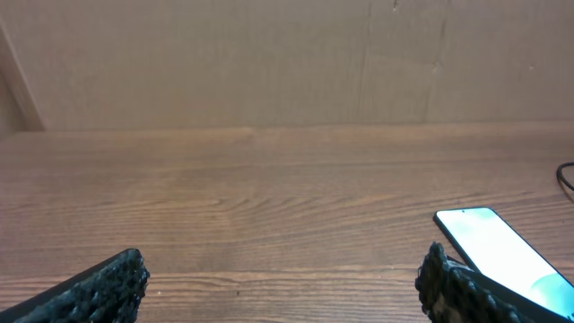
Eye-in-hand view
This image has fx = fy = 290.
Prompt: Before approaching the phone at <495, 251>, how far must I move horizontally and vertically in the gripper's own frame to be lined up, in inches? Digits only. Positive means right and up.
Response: [8.7, -5.8]

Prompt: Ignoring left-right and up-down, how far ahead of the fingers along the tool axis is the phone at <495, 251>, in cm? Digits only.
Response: 16.2

